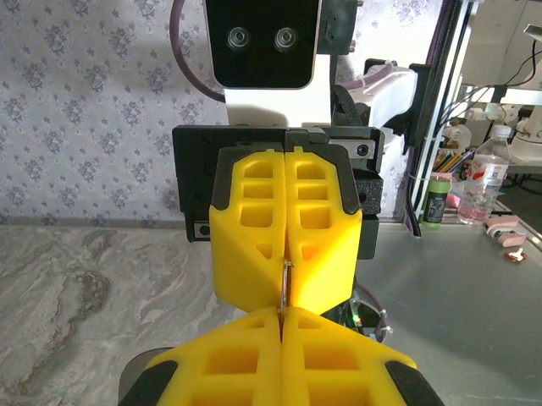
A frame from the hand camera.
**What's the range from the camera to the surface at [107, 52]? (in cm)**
61.4

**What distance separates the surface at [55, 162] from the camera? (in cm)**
71.2

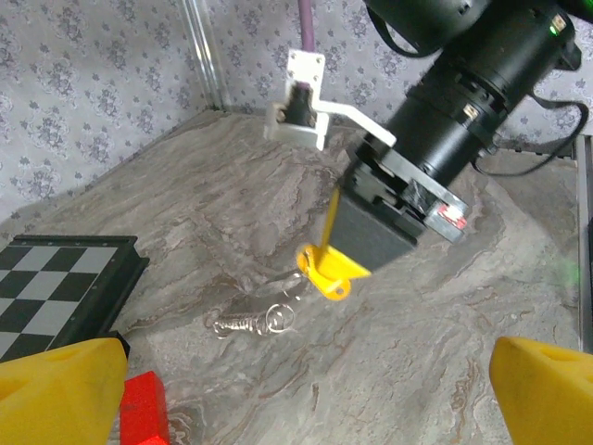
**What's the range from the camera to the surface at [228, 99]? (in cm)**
88.7

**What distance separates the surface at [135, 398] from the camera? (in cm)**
30.2

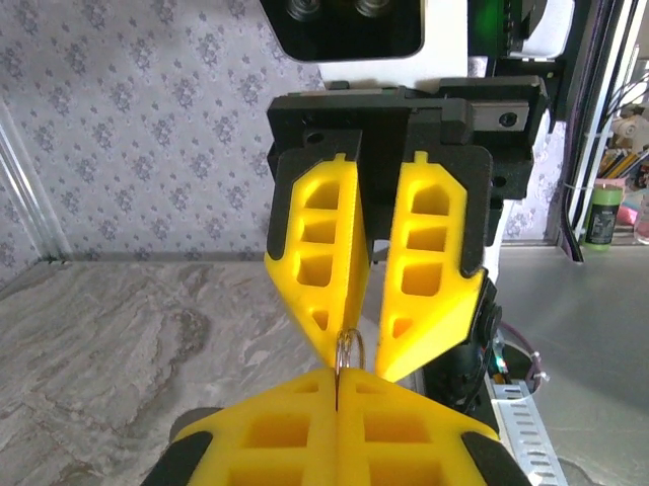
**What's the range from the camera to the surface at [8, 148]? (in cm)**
73.1

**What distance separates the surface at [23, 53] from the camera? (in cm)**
66.5

